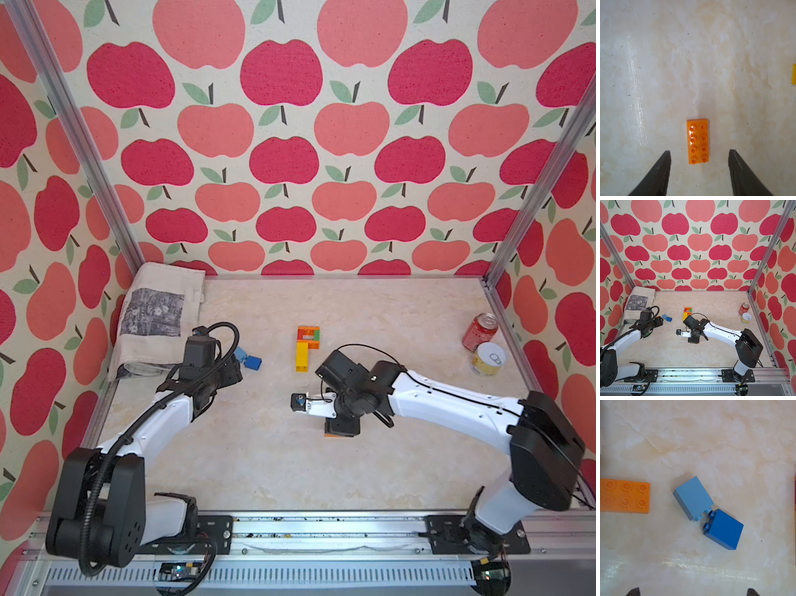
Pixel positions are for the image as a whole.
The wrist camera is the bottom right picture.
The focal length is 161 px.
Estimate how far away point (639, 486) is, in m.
0.173
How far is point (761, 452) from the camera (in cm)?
25.9
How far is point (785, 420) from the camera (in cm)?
29.8
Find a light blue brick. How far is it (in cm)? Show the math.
Location: (693, 496)
Edges: (683, 483), (702, 512)
Size in pixels = √((702 - 683)² + (512 - 483)²) = 35 px
True size ≈ 3.9 cm
Distance = focal length · true size / size in pixels = 161 · 3.9 / 35 = 17.9 cm
